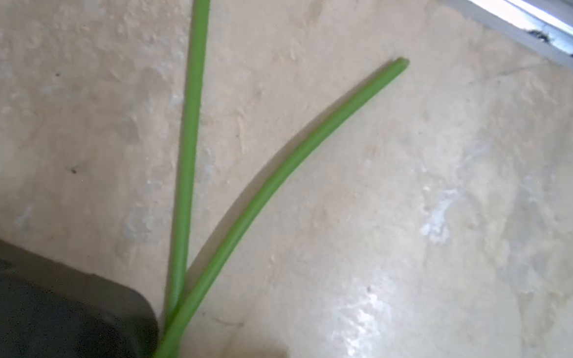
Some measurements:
depth of the surface at (x=163, y=190): 10.5 centimetres
the surface at (x=504, y=8) or the surface at (x=25, y=286) in front: the surface at (x=25, y=286)
camera distance difference the surface at (x=519, y=79) vs the surface at (x=2, y=35): 3.1 centimetres
the surface at (x=416, y=334) depth value: 11.4 centimetres
the surface at (x=271, y=256) depth estimate: 10.8 centimetres
